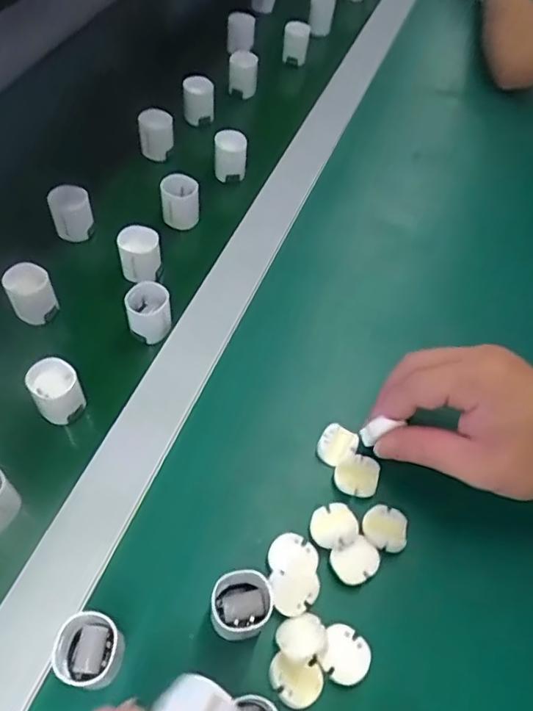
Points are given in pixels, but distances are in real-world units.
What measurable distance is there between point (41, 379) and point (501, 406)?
0.898ft

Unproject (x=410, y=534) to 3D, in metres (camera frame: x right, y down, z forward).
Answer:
(0.087, 0.108, 0.335)

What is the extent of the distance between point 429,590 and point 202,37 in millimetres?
671

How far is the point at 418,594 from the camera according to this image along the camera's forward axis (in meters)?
0.323

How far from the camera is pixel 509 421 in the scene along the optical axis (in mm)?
292

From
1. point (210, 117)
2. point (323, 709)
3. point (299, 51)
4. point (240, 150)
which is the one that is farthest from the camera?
point (299, 51)

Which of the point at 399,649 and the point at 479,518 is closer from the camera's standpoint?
the point at 399,649

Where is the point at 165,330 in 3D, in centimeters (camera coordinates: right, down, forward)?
(-7.4, -1.8, 40.7)

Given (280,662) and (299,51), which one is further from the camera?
(299,51)

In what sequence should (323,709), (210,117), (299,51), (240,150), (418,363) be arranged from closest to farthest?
(323,709) → (418,363) → (240,150) → (210,117) → (299,51)

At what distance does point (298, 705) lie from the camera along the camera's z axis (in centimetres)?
28.0

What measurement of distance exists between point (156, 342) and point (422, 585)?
0.791 feet

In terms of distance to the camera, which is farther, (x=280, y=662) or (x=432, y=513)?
(x=432, y=513)

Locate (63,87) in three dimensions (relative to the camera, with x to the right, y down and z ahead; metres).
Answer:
(-0.290, -0.382, 0.792)

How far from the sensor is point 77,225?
0.450 m

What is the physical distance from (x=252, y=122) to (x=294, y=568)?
19.64 inches

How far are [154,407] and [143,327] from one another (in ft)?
0.556

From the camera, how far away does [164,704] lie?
0.188 m

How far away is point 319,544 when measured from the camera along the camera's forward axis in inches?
12.70

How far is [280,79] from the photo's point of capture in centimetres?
64.1

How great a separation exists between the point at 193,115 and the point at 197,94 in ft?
0.074

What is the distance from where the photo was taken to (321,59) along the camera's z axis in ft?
2.237

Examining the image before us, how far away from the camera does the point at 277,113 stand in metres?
0.662
